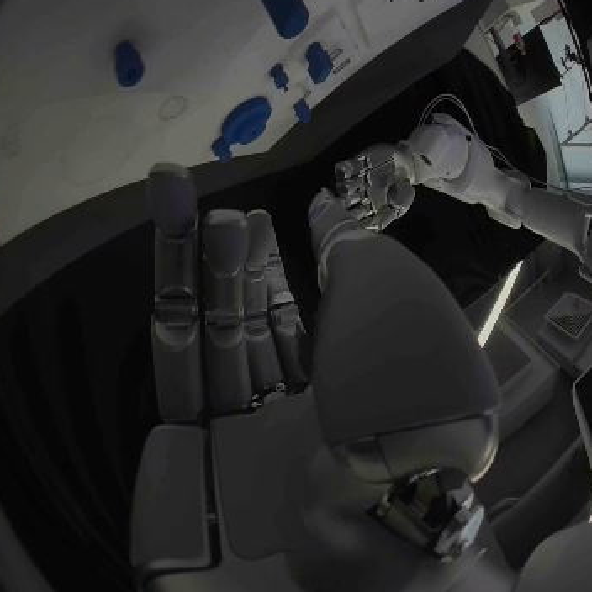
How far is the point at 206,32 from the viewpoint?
84 mm

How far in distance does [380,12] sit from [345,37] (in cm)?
4.3

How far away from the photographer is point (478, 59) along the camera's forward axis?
0.736 meters

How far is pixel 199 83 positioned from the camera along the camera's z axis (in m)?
0.120

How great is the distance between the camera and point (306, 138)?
19.78 inches

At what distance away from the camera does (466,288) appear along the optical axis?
112.7cm

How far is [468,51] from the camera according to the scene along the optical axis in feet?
2.434

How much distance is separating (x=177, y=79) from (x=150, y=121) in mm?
52

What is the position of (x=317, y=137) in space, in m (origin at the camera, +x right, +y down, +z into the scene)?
(0.051, -0.342, 0.546)

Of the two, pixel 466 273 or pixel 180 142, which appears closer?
pixel 180 142

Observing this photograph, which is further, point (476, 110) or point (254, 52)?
point (476, 110)

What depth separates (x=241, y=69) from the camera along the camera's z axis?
150 mm

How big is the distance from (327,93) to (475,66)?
135.6 cm

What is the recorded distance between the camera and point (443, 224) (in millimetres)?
993

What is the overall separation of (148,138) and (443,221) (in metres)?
1.237

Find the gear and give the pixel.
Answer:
(248, 120)

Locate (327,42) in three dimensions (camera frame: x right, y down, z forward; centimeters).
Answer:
(2.4, -19.1, 15.8)

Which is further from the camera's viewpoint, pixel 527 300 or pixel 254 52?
pixel 527 300
